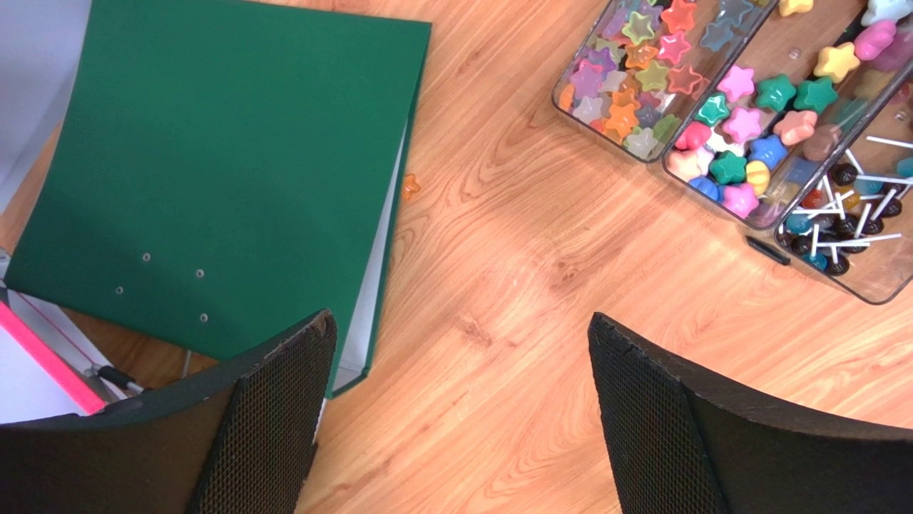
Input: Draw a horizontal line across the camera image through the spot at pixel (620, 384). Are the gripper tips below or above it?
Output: Above
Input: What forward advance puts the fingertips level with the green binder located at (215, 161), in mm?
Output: 213 mm
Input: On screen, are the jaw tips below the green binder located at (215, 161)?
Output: Yes
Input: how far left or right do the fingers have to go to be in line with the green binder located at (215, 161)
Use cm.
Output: Left: 19.8 cm
